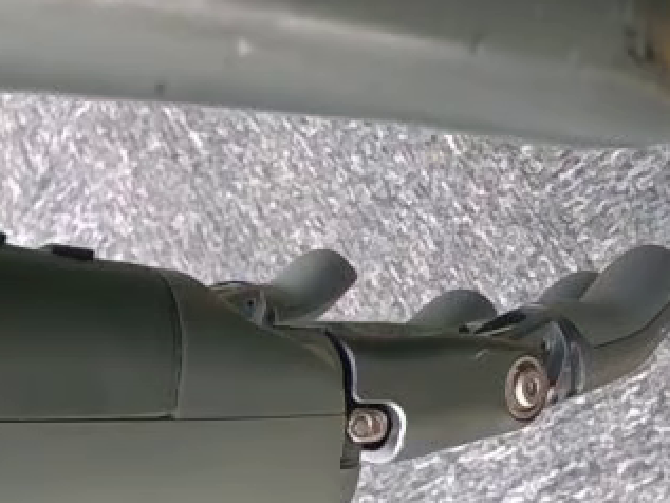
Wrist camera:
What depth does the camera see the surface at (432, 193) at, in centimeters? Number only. 83.1
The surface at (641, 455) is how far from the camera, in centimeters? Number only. 75.2
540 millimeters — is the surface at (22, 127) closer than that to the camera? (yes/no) No
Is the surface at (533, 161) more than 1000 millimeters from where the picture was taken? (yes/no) No
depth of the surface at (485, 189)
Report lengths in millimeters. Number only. 792
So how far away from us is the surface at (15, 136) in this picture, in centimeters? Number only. 127.0
